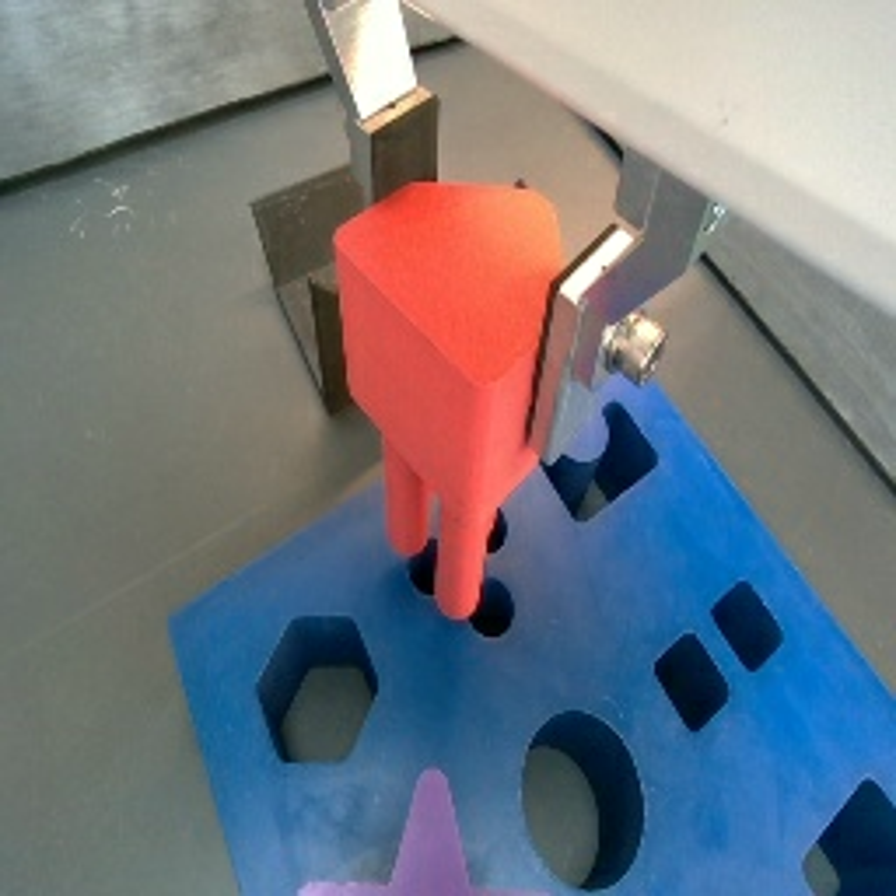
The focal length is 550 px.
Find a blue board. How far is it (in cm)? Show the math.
Location: (719, 722)
Endpoints: (173, 638), (845, 638)
Size in pixels = 845 − 173 = 672 px
Actual size ≈ 26.2 cm
Depth = focal length × actual size / size in pixels = 550 × 26.2 / 672 = 21.4 cm
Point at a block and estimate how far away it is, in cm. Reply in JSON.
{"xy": [442, 288], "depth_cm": 12.5}
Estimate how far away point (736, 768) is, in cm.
19.5
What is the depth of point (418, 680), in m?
0.20
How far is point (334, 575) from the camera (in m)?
0.22
